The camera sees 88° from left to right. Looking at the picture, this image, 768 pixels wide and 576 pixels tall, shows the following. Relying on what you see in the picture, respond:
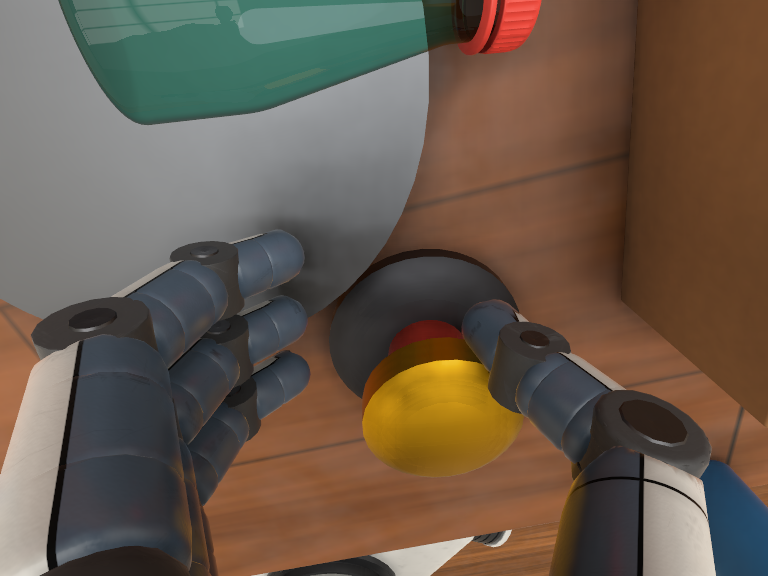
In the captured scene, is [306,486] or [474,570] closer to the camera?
[306,486]

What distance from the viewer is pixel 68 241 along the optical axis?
134 millimetres

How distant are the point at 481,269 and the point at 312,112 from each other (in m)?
0.087

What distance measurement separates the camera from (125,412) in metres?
0.053

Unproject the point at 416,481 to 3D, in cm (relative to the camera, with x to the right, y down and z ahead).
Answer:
(1.9, 11.4, 23.4)

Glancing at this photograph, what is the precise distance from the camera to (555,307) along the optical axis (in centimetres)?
18.0

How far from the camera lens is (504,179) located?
152mm

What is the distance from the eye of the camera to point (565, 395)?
0.095 metres

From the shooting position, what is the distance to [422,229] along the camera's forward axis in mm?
160

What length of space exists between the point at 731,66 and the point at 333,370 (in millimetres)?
174

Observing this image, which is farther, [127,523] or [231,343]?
[231,343]

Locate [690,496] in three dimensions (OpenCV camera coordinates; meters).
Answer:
(0.055, 0.037, 0.070)

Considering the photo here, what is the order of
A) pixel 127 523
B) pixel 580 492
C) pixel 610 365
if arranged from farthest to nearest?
1. pixel 610 365
2. pixel 580 492
3. pixel 127 523

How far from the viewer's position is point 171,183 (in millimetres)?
126

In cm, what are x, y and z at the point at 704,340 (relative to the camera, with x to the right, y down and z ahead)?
(10.6, 1.7, 13.1)

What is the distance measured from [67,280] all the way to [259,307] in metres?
0.076

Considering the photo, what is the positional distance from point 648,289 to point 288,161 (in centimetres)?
14.3

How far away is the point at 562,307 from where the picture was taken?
180 mm

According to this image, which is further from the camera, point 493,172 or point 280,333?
point 493,172

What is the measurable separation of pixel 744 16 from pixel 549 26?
0.171 ft

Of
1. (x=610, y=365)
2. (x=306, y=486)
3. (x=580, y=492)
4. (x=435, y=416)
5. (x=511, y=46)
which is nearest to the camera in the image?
(x=580, y=492)

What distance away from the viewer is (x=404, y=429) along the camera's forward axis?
13.1 cm

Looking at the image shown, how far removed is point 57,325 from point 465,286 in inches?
4.95
